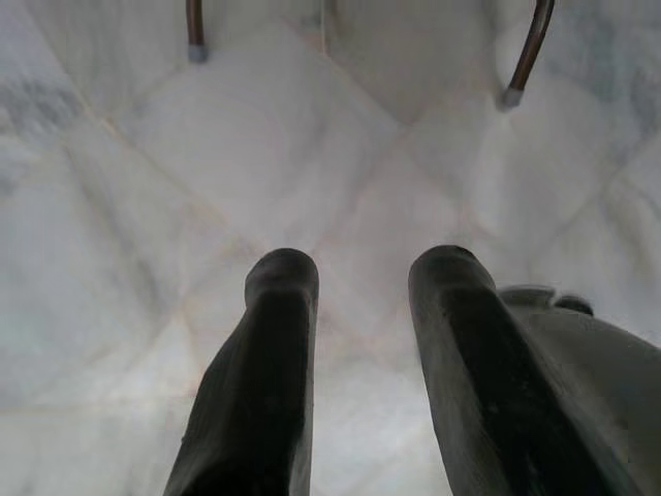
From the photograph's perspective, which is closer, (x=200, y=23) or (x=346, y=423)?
(x=200, y=23)

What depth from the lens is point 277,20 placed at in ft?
1.931

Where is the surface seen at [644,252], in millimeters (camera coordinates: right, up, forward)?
(457, -10, 608)

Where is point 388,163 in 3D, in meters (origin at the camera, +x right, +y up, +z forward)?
(0.081, 0.117, 0.600)

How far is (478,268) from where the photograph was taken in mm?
88

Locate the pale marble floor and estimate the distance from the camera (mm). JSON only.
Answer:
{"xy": [155, 206], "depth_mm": 601}

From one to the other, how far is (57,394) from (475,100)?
0.743 meters

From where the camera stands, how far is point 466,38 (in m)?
0.592

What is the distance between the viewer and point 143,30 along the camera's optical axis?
1.920 ft

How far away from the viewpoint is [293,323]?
70 millimetres

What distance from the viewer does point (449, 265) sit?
3.42 inches

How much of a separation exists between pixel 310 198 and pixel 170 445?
419 mm

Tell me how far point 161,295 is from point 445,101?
493 mm

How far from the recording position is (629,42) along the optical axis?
1.961ft

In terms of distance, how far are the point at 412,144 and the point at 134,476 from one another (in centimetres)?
63.8

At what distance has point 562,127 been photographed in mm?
600
